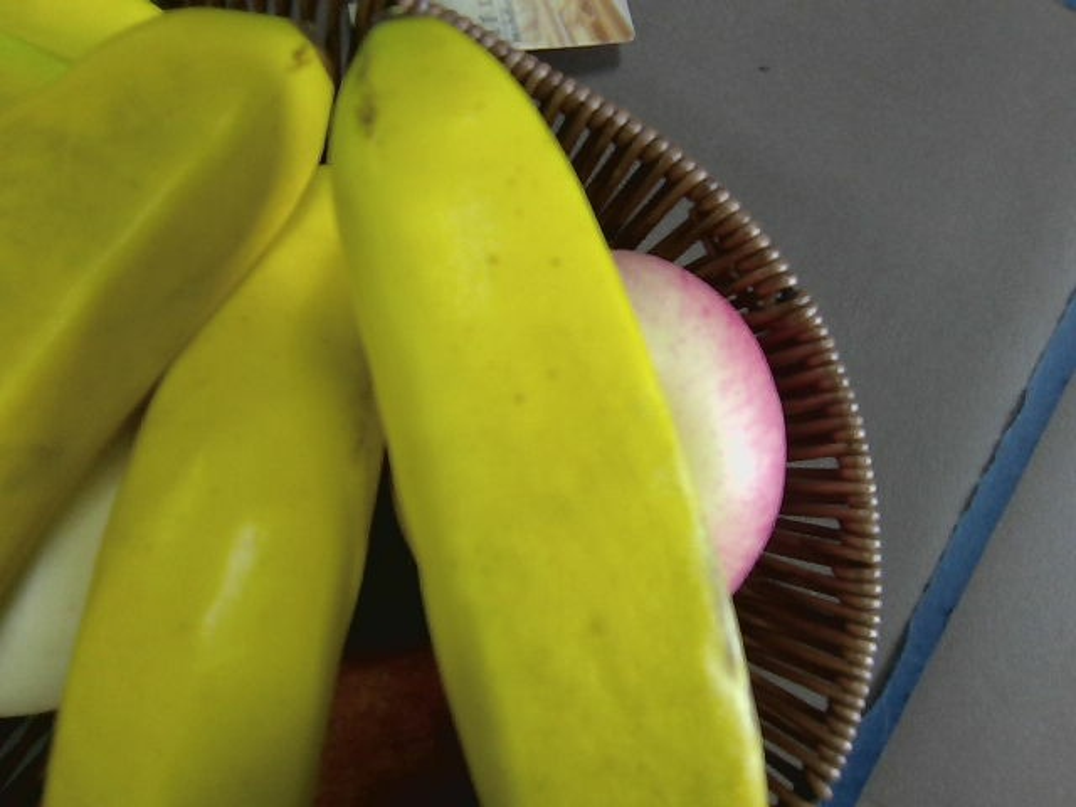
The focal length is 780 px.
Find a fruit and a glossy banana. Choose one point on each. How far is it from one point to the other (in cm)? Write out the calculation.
Fruit: pixel (712, 365), depth: about 13.7 cm
Glossy banana: pixel (584, 631), depth: about 7.9 cm
Offset in the image plane: about 3.9 cm
Depth offset = 13.7 - 7.9 = 5.8 cm
Distance = sqrt(offset in the image plane^2 + depth offset^2) = sqrt(3.9^2 + 5.8^2) = 7.0 cm
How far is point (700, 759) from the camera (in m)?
0.08
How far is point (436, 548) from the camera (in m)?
0.09
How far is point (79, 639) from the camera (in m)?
0.11
